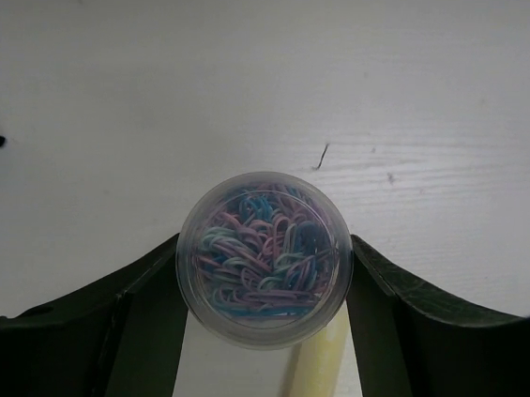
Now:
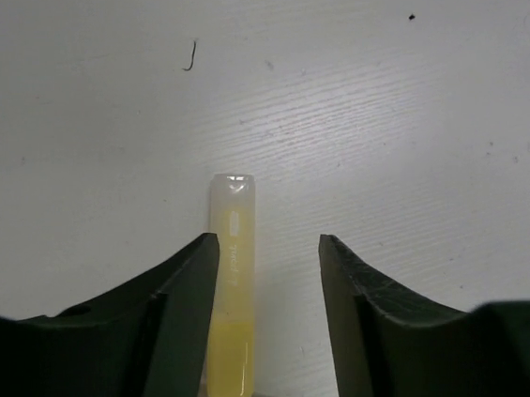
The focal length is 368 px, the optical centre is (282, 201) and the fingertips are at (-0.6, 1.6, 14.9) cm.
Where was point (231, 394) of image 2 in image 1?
out of view
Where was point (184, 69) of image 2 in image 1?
[312, 168]
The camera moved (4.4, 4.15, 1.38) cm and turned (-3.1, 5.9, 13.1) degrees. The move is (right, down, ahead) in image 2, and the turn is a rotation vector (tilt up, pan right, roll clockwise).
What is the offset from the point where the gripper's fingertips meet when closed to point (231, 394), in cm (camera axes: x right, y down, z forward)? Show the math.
Same point in image 1: out of view, so can't triangulate
Estimated depth ≈ 18.4 cm
Right of the camera = (x - centre x) * depth / focal length = (231 - 282) * 18.4 / 368 = -2.5 cm
Down from the camera = (y - centre y) * depth / focal length = (394 - 201) * 18.4 / 368 = 9.7 cm
From the fingertips = (right, down, depth) - fingertips = (-2.5, 9.7, 18.4) - (-0.6, 1.6, 14.9) = (-1.9, 8.1, 3.5) cm
Between the fingers? no
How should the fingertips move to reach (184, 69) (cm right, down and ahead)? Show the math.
Same point in image 1: (312, 168)
Lens distortion: small
With the camera's turn undone = (312, 168) rotated by (3.1, -5.9, -13.1) degrees = (264, 146)
Disparity in x = 264 - 184 = 80 px
Pixels from centre = 264 - 282 = -18 px
Depth = (focal length * move right - pixels from centre * move ahead) / disparity = (368 * 4.4 - (-18) * 1.38) / 80 = (1619.2 - (-24.84)) / 80 = 1644.04 / 80 = 20.6 cm
Right of the camera = (x - centre x) * depth / focal length = (184 - 282) * 20.6 / 368 = -5.5 cm
Down from the camera = (y - centre y) * depth / focal length = (69 - 201) * 20.6 / 368 = -7.4 cm
From the fingertips = (right, down, depth) - fingertips = (-5.5, -7.4, 20.6) - (-0.6, 1.6, 14.9) = (-4.9, -9.0, 5.7) cm
Between the fingers? no
